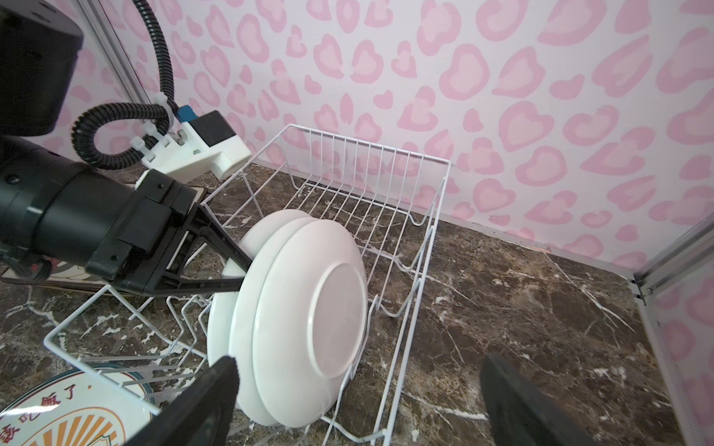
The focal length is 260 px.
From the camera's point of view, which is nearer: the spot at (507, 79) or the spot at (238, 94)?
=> the spot at (507, 79)
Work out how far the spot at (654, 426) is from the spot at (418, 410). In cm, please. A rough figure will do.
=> 29 cm
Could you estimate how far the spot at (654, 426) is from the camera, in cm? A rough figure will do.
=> 32 cm
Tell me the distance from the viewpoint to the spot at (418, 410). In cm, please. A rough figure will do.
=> 32 cm
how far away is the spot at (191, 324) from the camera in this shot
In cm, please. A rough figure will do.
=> 38 cm
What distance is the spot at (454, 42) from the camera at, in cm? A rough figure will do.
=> 38 cm
